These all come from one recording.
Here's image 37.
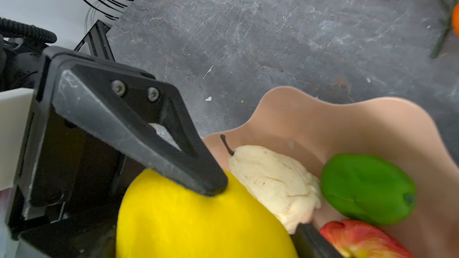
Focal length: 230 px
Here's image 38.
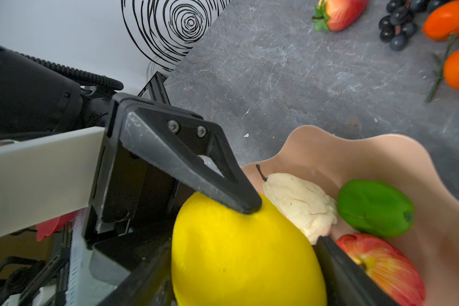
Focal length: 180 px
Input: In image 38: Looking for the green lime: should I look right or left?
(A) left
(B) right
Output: (B) right
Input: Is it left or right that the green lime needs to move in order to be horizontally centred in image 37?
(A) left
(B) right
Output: (A) left
